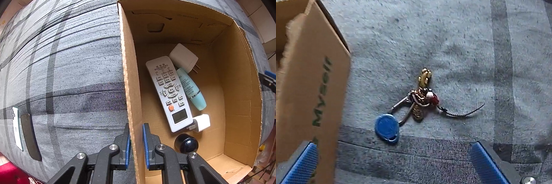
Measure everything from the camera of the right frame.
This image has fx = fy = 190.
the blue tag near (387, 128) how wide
Approximately 28 mm
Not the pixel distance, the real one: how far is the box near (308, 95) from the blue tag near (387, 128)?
Approximately 98 mm
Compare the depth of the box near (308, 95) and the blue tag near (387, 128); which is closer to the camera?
The box
